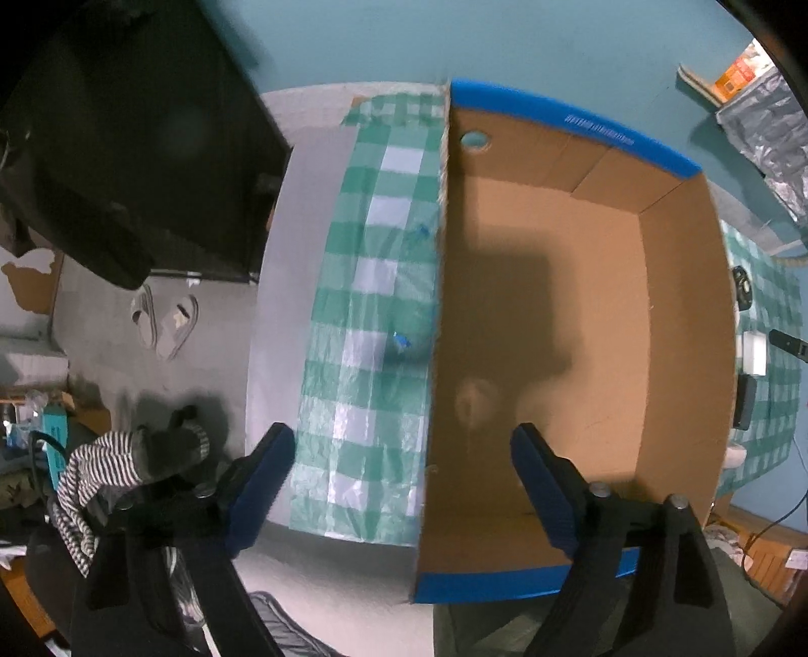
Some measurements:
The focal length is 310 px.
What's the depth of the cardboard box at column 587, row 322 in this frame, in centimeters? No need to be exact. 23 cm, roughly.
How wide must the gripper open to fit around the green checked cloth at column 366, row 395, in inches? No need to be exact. Best guess: 4 in.
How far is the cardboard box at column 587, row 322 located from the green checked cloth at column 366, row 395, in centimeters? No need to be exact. The distance is about 20 cm.
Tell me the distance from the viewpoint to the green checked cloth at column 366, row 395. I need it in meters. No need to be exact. 0.24 m, roughly.
